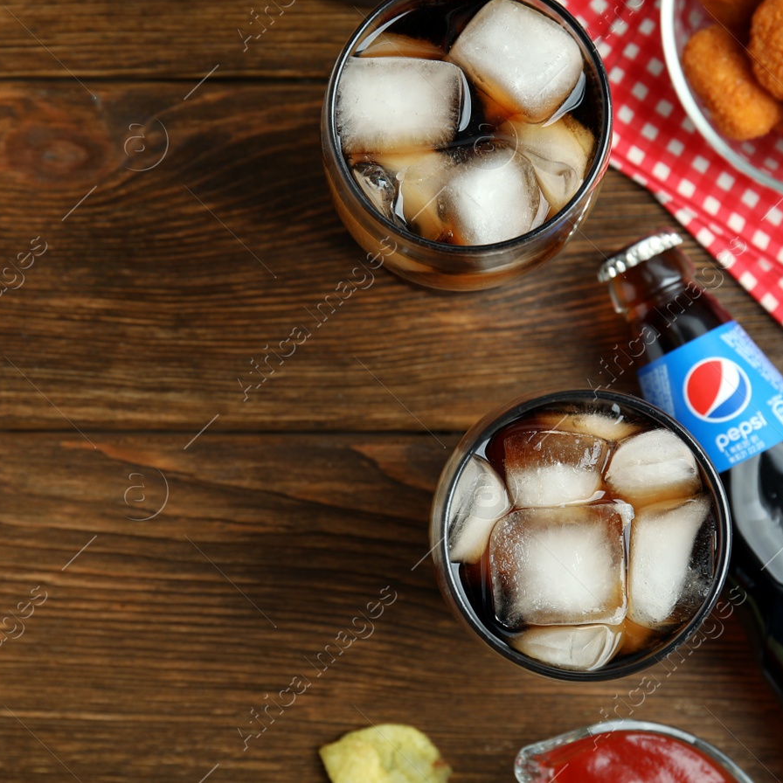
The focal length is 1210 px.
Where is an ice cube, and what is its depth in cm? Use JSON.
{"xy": [560, 565], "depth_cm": 35.9}
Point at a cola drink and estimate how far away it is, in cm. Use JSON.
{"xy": [467, 130], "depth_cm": 37.0}
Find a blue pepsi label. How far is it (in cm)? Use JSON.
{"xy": [726, 395], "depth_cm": 37.9}
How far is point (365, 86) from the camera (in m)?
0.36
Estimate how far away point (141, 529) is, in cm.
42.6
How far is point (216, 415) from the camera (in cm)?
42.7
